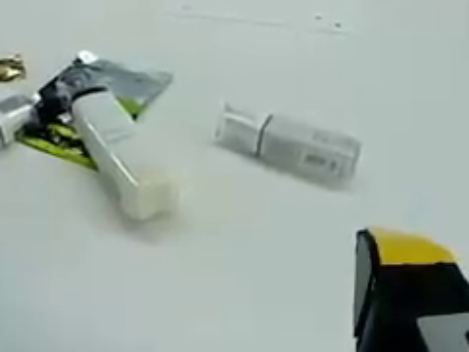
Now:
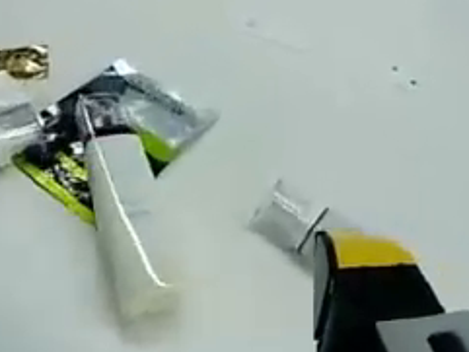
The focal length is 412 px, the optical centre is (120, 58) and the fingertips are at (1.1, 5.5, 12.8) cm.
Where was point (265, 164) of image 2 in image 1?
[217, 99]
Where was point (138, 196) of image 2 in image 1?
[119, 128]
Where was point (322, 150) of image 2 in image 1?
[264, 84]
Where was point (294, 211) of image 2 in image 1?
[247, 123]
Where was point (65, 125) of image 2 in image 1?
[50, 106]
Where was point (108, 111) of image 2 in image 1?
[82, 82]
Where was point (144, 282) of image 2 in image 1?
[132, 186]
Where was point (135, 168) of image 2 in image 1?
[113, 113]
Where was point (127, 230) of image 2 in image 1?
[111, 155]
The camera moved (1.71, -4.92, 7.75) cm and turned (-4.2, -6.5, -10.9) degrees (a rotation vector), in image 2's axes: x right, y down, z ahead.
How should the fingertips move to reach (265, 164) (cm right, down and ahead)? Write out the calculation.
In image 1: (217, 99)
Lens distortion: too large to triangulate
Estimated depth ≈ 31.1 cm
Right of the camera ≈ 11.7 cm
Down from the camera ≈ 8.6 cm
Offset = (right, down, depth) - fingertips = (11.7, 8.6, 31.1) - (1.1, 5.5, 12.8) = (10.6, 3.1, 18.3) cm
If I closed now, would that point be between the fingertips? no
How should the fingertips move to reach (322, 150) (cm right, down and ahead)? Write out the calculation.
In image 1: (264, 84)
Lens distortion: too large to triangulate
Estimated depth ≈ 32.3 cm
Right of the camera ≈ 17.6 cm
Down from the camera ≈ 8.1 cm
Offset = (right, down, depth) - fingertips = (17.6, 8.1, 32.3) - (1.1, 5.5, 12.8) = (16.5, 2.6, 19.5) cm
If I closed now, would that point be between the fingertips? no
